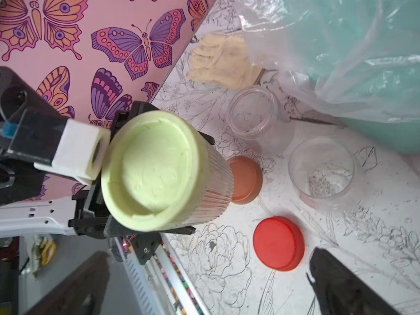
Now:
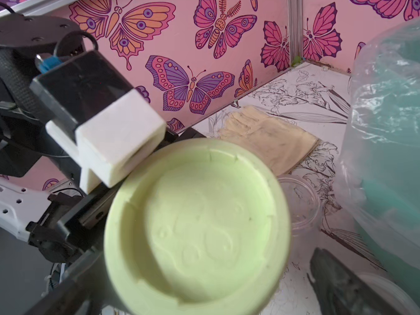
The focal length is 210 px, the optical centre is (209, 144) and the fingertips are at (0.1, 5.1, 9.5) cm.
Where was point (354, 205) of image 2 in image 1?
[297, 89]
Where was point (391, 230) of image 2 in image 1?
[316, 98]
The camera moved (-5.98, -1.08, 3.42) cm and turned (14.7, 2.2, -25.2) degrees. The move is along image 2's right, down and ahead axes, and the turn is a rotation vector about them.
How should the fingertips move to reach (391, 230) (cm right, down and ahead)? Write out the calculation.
Same point in image 1: (316, 98)
Lens distortion: small
Without the rotation = (316, 98) rotated by (-14.7, -2.2, 25.2) degrees = (304, 199)
Shift in x = 304 - 391 = -87 px
Pixels from centre = 304 - 209 = 95 px
Depth = (focal length × move right - pixels from centre × move ahead) / shift = (210 × (-5.98) - 95 × 3.42) / (-87) = (-1255.8 - 324.9) / (-87) = -1580.7 / (-87) = 18.2 cm
Right of the camera ≈ 15.8 cm
Down from the camera ≈ 7.0 cm
From the fingertips = (right, down, depth) - fingertips = (15.8, 7.0, 18.2) - (0.1, 5.1, 9.5) = (15.7, 1.9, 8.7) cm
Would closing now pinch that exact spot? no
